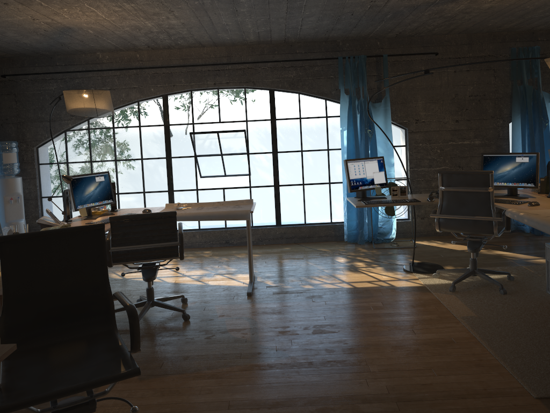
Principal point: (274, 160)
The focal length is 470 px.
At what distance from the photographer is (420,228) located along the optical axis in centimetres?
601

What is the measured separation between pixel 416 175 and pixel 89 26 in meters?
4.12

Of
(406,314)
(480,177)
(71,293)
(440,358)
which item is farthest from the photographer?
(480,177)

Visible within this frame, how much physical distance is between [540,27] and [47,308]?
596 cm

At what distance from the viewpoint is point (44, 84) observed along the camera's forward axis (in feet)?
19.5

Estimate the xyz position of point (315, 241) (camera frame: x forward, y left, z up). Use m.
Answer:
(6.03, -0.52, -1.03)

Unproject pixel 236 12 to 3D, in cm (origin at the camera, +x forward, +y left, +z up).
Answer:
(432, 35, 135)

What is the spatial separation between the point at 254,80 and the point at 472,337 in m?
3.88

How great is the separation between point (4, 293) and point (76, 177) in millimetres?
2182

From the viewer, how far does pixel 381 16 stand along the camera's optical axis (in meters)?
4.77

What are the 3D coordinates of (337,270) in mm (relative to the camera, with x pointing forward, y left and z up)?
(4747, -627, -1104)

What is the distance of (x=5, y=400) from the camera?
171 cm

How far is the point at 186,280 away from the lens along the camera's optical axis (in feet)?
15.3

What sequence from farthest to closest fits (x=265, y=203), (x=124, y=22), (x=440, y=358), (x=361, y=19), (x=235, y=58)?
1. (x=265, y=203)
2. (x=235, y=58)
3. (x=361, y=19)
4. (x=124, y=22)
5. (x=440, y=358)

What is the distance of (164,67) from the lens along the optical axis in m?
5.77

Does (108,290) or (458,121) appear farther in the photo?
(458,121)

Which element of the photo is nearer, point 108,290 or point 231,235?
point 108,290

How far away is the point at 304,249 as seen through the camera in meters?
5.69

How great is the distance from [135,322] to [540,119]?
17.8ft

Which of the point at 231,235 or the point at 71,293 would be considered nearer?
the point at 71,293

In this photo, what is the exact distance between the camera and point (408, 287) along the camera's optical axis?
13.5 feet

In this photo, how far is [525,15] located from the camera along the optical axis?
5.03 meters

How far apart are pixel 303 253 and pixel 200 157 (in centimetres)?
1472
